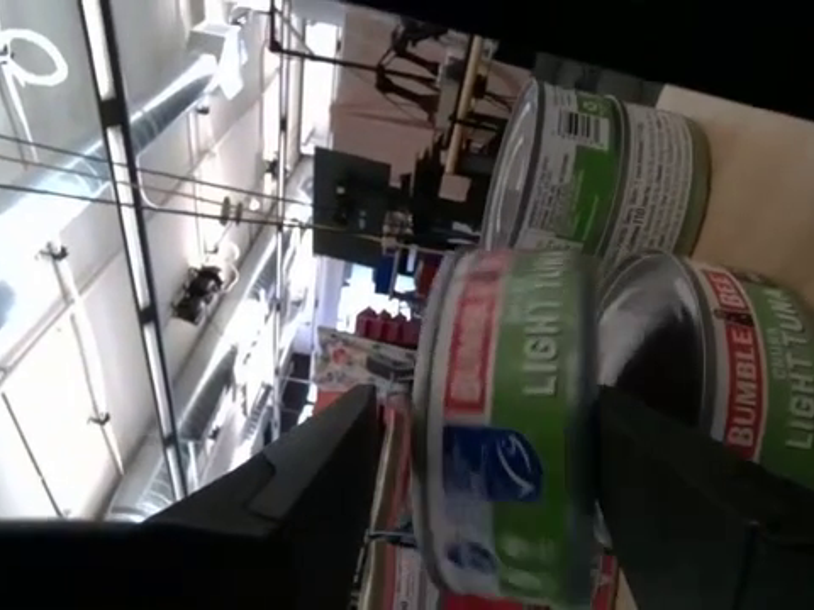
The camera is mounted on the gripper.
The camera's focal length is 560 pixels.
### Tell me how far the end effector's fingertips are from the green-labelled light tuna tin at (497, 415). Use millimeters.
15

